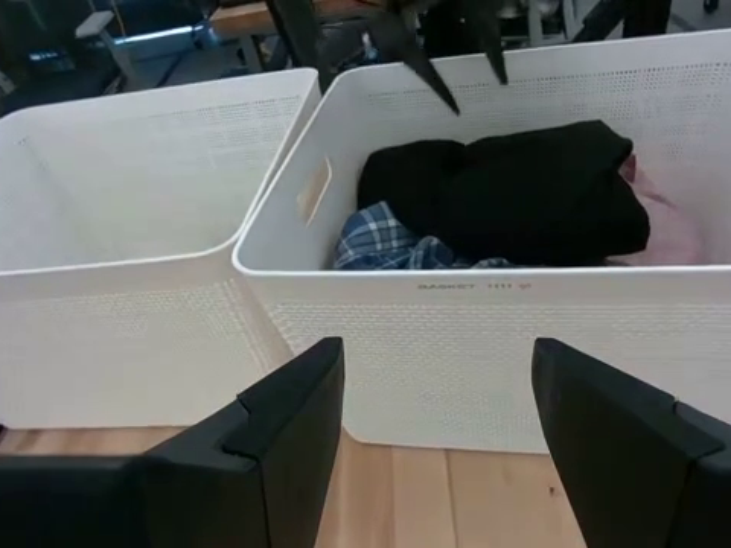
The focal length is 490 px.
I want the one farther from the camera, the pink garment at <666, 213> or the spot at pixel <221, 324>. the pink garment at <666, 213>
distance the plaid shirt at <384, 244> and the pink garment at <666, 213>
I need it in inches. about 10.4 inches
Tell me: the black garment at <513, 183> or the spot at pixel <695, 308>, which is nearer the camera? the spot at pixel <695, 308>
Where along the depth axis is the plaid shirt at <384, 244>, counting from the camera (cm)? about 40.0 centimeters
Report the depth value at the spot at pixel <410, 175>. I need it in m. about 0.447 meters
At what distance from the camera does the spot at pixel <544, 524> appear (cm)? about 35.1 centimeters
